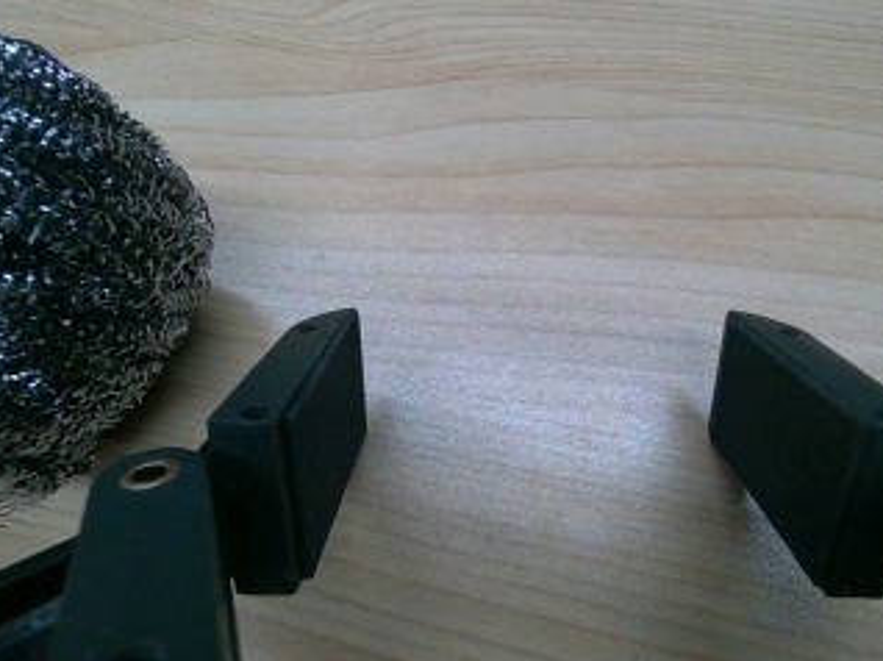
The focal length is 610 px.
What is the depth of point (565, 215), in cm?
13.1
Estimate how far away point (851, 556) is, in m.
0.068
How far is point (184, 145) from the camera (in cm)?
14.0
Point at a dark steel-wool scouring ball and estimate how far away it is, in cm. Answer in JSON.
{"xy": [59, 229], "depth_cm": 7.5}
